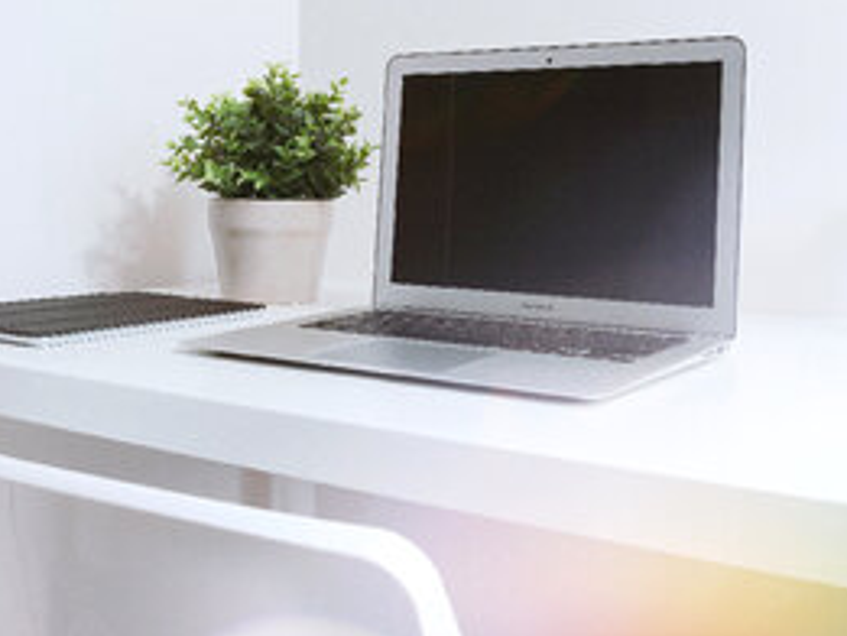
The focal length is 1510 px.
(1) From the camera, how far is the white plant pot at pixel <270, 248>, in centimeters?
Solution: around 143.2 cm
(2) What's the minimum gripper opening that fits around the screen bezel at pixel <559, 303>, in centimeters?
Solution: around 28.5 cm
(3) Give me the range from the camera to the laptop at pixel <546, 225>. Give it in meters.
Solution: around 1.290 m
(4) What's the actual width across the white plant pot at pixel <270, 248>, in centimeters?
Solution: around 10.2 cm
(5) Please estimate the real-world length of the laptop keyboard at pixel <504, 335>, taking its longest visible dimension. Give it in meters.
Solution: around 0.297 m
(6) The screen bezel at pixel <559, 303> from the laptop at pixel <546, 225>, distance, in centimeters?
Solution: around 6.9 cm
